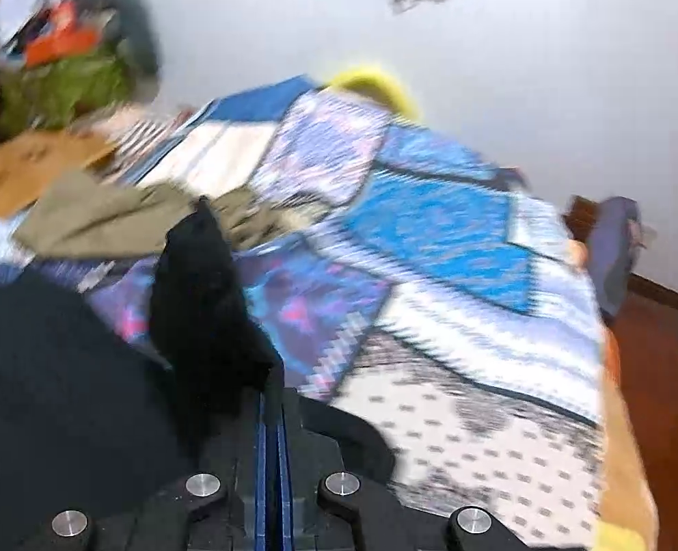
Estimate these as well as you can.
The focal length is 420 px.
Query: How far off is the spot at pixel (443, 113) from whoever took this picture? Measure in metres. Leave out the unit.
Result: 1.457
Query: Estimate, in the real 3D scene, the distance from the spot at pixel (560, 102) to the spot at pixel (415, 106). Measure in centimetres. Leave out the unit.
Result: 55.6
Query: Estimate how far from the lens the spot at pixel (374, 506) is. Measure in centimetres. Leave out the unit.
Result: 6.9
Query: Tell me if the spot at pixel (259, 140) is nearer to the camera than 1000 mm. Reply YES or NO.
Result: YES.
